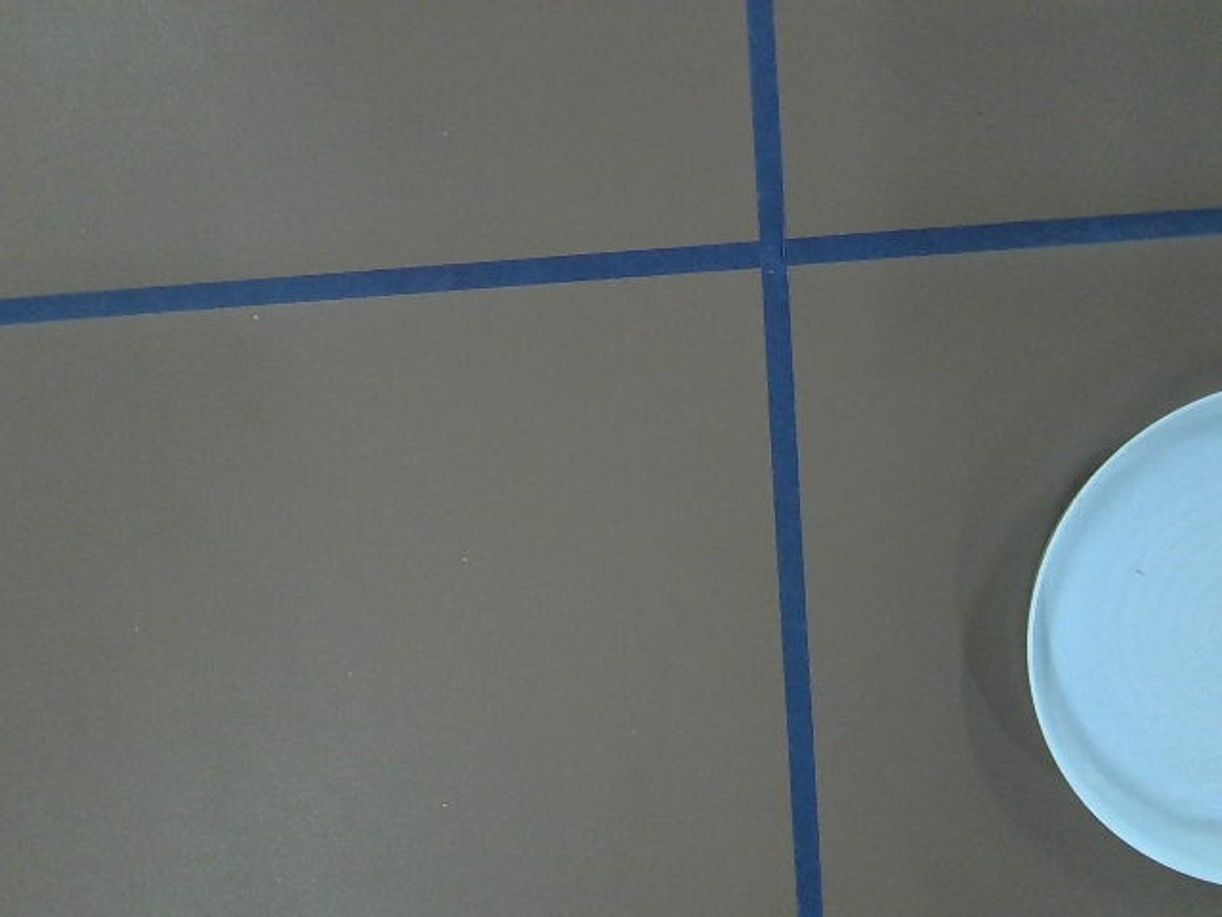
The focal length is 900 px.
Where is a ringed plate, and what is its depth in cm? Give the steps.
Pixel: (1146, 652)
Endpoints: (1124, 446), (1124, 839)
Apparent size = 839 − 446 = 393 px
Actual size ≈ 14.6 cm
Depth = focal length × actual size / apparent size = 900 × 14.6 / 393 = 33.4 cm
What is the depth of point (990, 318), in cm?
34.2
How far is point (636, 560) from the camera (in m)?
0.356
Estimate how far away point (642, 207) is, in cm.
34.6
